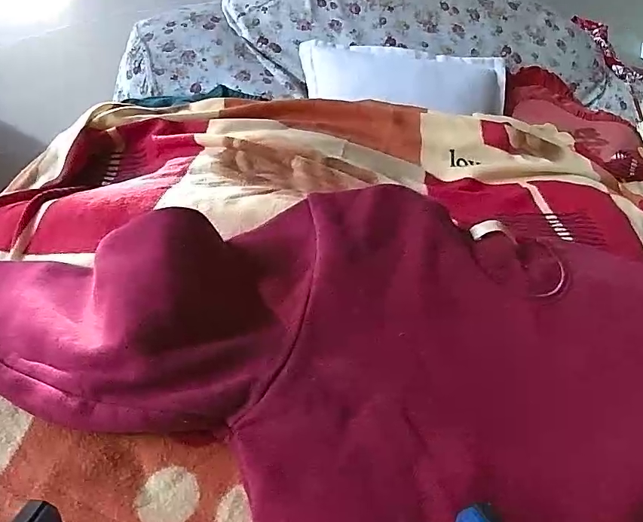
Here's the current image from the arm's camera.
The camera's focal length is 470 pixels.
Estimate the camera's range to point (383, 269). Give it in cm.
Approx. 30.3 centimeters.
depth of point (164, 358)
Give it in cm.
Approx. 22.3 centimeters.
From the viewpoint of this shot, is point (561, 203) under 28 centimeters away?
No.
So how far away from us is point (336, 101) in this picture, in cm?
Approx. 58.5 centimeters.
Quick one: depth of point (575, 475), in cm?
Approx. 20.1 centimeters.
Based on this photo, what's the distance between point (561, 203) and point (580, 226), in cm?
Approx. 4.8 centimeters.
